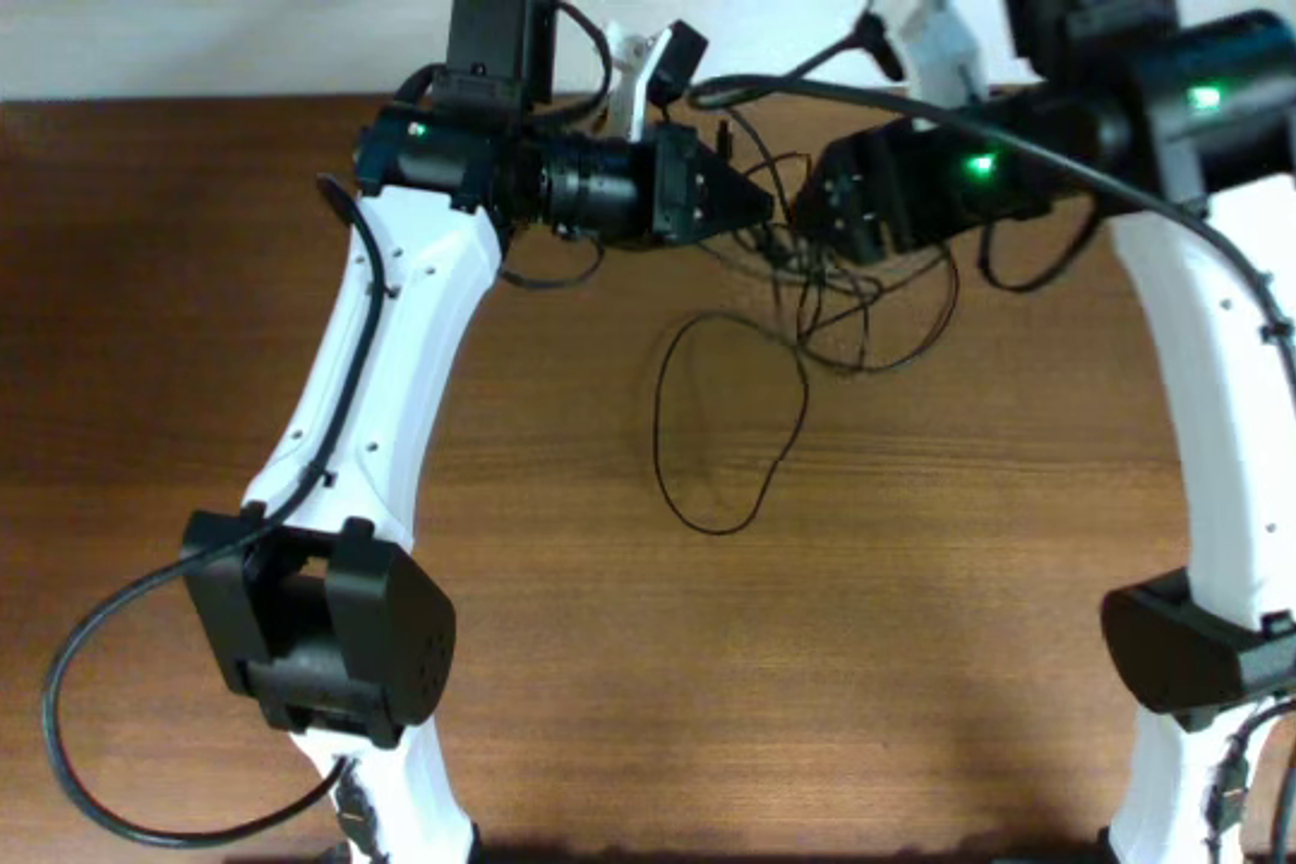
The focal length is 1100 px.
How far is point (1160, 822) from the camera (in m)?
0.622
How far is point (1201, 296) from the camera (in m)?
0.427
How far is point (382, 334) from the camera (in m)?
0.502
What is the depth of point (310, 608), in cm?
51.0
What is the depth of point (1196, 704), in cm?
48.8
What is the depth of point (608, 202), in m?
0.652
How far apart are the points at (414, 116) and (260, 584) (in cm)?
24.2
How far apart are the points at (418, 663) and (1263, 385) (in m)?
0.381
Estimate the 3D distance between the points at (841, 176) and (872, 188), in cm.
1.8
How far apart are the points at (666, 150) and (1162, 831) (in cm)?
48.3
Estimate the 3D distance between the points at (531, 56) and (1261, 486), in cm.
43.4
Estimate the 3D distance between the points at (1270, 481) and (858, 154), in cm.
25.4
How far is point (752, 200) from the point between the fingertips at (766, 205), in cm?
1.5
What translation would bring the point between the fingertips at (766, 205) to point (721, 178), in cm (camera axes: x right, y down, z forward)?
-3.0, -1.2, -2.2
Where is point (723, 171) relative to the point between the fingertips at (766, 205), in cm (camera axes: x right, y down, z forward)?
-2.8, -1.6, -2.6
